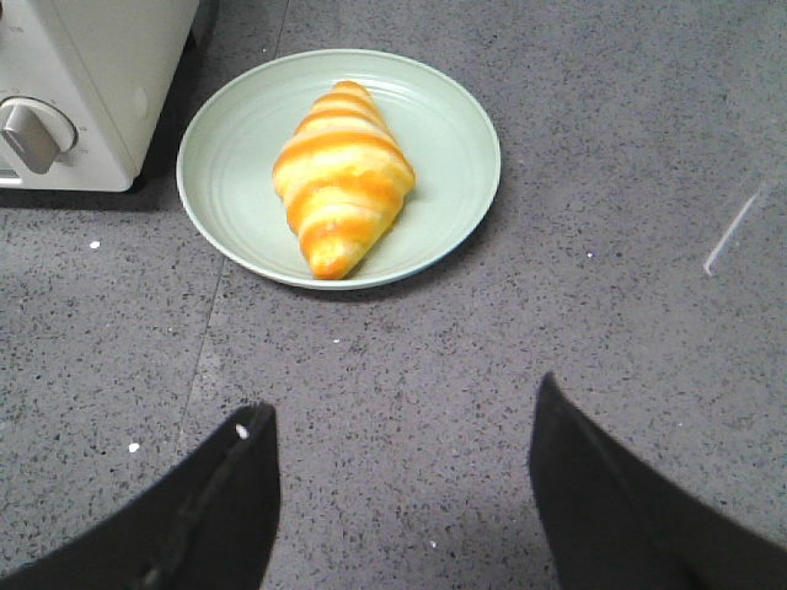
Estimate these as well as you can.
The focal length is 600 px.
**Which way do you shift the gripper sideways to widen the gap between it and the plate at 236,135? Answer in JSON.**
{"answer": "right"}

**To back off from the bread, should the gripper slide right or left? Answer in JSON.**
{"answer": "right"}

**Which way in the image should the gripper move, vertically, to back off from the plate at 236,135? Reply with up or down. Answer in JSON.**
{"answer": "down"}

